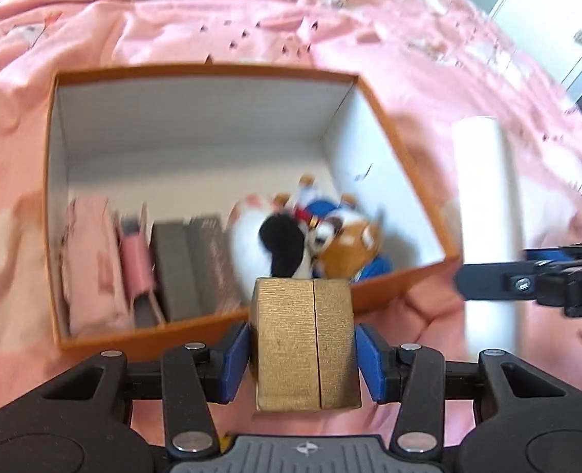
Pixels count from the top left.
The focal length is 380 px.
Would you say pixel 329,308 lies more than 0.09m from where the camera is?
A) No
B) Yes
B) Yes

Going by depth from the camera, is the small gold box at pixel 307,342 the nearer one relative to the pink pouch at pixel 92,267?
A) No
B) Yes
B) Yes

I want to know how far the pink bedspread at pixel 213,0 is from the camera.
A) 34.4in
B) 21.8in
B) 21.8in

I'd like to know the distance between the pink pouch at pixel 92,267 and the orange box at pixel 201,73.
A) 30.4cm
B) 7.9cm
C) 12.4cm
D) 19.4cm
D) 19.4cm

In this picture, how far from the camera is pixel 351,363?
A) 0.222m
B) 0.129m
B) 0.129m

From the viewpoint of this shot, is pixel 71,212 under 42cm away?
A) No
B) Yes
B) Yes

